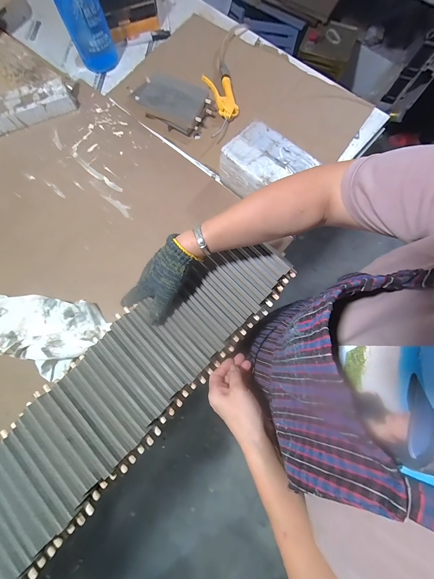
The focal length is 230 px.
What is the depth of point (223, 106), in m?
0.602
